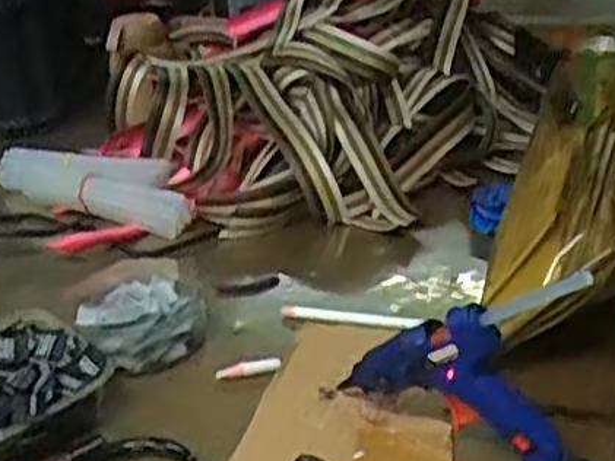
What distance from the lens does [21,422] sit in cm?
53.0

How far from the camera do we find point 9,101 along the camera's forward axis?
3.549 feet

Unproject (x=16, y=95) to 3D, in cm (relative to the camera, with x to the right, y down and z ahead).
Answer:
(-35.0, -16.3, 108.2)

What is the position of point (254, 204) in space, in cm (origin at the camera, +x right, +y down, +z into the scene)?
(-4.7, -2.3, 79.5)

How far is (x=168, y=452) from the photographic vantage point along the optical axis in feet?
1.749

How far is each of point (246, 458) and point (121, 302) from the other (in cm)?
20.3

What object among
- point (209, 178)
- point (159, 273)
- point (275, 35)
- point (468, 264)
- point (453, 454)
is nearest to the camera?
point (453, 454)

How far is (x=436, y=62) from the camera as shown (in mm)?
966

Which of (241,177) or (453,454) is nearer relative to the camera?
(453,454)

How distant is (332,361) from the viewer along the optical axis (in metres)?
0.606

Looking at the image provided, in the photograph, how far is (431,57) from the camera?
0.977m

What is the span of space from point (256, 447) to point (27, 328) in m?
0.196

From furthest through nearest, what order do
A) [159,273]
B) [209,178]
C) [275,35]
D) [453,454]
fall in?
1. [275,35]
2. [209,178]
3. [159,273]
4. [453,454]

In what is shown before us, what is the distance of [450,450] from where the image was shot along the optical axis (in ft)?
1.726

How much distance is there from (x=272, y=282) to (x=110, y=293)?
127 millimetres

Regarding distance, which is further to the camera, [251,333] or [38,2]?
[38,2]

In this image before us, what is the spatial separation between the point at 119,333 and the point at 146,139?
0.323 meters

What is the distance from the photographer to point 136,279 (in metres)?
0.695

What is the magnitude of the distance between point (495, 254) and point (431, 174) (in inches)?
8.13

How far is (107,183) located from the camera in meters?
0.855

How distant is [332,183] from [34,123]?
1.489 ft

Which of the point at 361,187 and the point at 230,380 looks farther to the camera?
the point at 361,187

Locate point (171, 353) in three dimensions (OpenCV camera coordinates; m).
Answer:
(-0.097, 0.088, 0.635)
